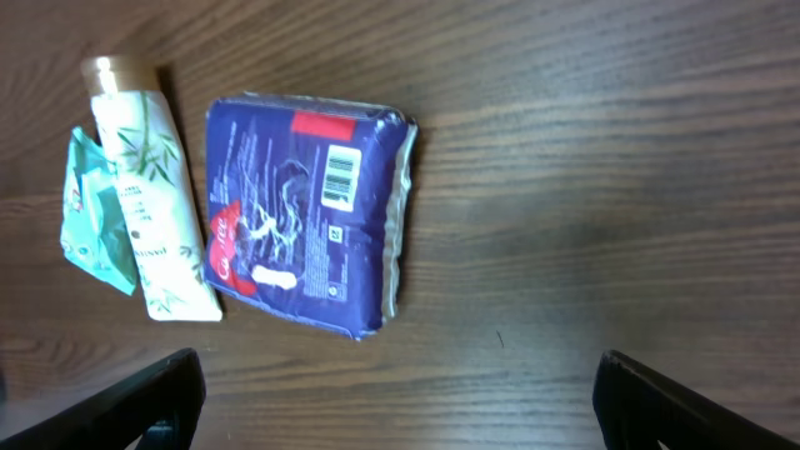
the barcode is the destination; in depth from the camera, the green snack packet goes closer
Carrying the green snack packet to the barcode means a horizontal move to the right in the frame.
